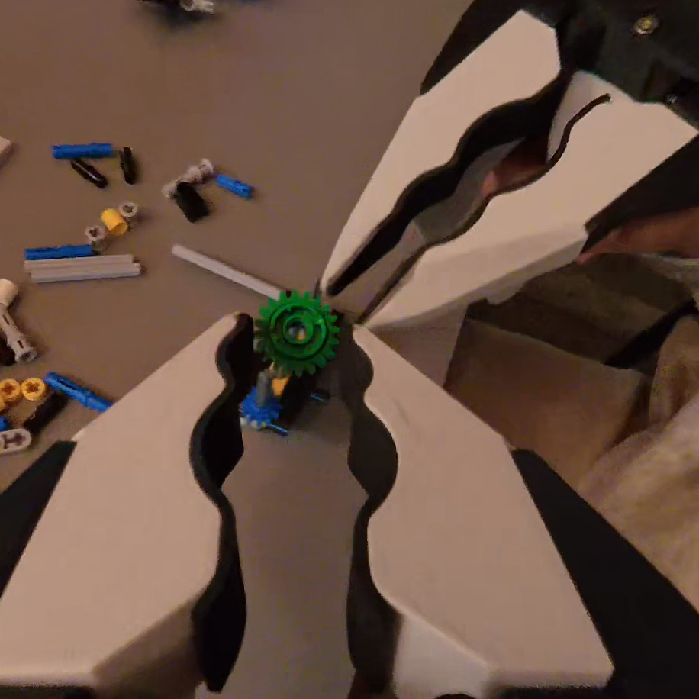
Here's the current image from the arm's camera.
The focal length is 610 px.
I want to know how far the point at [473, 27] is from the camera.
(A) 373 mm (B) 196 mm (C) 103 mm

B

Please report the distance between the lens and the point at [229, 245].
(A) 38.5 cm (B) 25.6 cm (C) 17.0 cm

B

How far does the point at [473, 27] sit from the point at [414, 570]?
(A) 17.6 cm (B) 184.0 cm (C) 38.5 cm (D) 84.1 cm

A

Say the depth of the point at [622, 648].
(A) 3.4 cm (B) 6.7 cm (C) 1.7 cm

B

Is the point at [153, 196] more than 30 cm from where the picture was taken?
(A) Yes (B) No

B

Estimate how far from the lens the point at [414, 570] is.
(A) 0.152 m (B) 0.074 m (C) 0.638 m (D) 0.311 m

B

